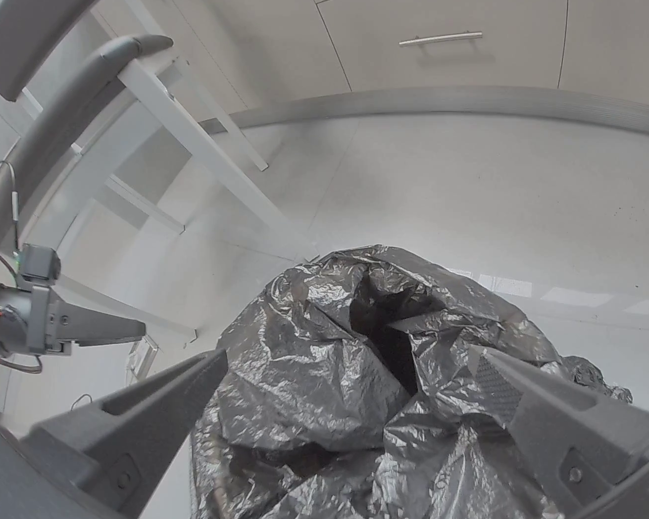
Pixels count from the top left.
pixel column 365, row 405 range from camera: 0.136 meters
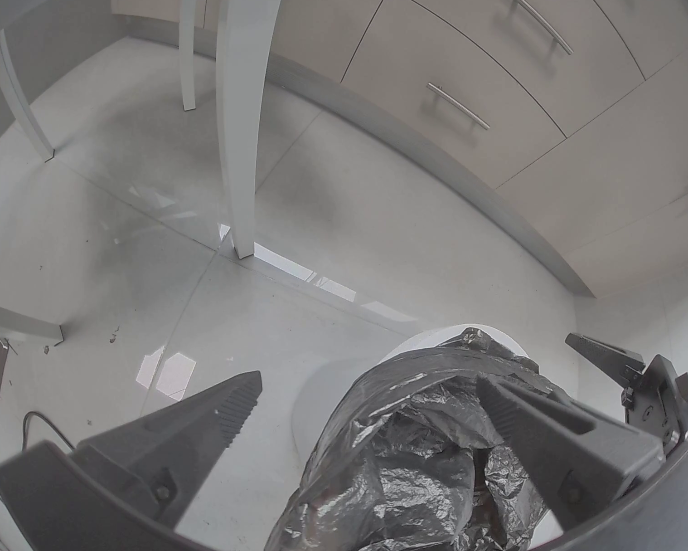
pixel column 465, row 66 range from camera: 0.293 meters
